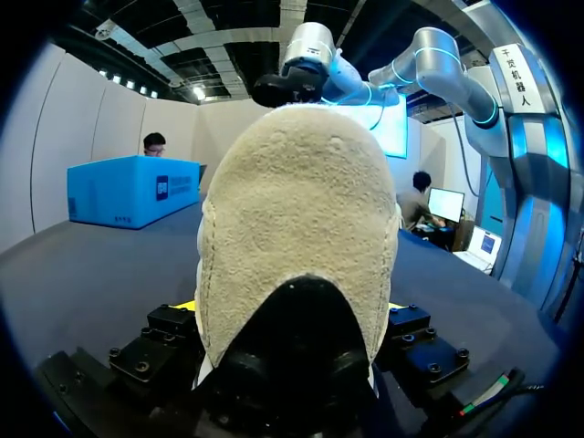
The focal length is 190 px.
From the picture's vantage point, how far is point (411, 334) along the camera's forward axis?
0.198 feet

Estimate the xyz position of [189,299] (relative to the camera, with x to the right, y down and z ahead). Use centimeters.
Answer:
(-8.8, 6.7, 14.2)

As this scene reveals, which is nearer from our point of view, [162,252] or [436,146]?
[162,252]

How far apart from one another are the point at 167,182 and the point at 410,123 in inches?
103.03

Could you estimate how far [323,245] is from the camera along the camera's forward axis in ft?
0.184

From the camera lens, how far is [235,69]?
300.8cm

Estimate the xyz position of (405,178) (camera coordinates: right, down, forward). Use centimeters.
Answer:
(140.6, -54.9, 200.6)

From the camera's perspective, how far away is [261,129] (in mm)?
58

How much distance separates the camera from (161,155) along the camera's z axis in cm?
141.1

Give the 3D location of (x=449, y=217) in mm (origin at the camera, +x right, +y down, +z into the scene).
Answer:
(1908, -70, 1731)

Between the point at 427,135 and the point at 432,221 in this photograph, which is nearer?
the point at 432,221

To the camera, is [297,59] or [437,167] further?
[437,167]

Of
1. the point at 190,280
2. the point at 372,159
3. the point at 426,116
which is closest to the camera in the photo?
the point at 372,159

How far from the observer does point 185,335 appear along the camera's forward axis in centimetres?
6.1

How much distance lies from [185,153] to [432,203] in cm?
341.0

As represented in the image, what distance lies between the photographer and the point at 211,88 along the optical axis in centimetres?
376.7

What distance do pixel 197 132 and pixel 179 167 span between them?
2.352 meters

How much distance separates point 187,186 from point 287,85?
43.1cm

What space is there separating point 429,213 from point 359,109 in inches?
53.49

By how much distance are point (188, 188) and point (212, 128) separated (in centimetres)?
217.3

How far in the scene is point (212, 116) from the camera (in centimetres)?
216.0

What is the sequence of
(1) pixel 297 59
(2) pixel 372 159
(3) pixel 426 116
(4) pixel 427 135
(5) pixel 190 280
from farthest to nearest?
1. (3) pixel 426 116
2. (4) pixel 427 135
3. (1) pixel 297 59
4. (5) pixel 190 280
5. (2) pixel 372 159

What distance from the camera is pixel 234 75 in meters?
3.276
